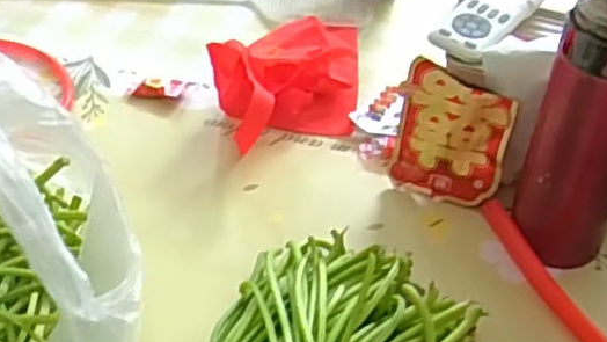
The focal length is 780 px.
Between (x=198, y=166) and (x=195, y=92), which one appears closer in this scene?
(x=198, y=166)

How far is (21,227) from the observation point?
0.339 meters

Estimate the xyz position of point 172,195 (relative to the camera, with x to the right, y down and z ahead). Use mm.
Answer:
(-102, 19, 608)

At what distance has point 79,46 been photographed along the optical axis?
77.6cm

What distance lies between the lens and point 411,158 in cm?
60.7

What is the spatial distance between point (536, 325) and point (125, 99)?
0.412 m

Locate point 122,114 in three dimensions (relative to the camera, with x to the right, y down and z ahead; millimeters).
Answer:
(-159, -50, 690)

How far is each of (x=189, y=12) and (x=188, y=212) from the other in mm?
314

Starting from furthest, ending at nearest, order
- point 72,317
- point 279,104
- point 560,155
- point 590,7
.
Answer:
1. point 279,104
2. point 560,155
3. point 590,7
4. point 72,317

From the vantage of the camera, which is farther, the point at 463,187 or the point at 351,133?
the point at 351,133

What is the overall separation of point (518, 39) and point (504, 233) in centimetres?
14.7

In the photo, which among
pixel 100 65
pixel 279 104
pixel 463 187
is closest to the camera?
pixel 463 187

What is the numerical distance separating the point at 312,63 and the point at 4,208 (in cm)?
38.9

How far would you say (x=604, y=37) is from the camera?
0.453 metres

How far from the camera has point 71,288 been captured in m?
0.348

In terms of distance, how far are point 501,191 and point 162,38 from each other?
1.256 ft

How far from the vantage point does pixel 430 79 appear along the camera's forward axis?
588mm

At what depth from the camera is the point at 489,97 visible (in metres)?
0.568

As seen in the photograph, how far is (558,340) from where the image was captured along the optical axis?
1.589ft

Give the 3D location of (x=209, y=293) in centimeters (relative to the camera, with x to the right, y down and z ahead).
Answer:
(-6.6, 8.6, 54.4)

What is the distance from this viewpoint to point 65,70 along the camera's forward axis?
2.416 feet

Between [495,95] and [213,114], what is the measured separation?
0.252 m

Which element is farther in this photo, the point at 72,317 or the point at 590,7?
the point at 590,7
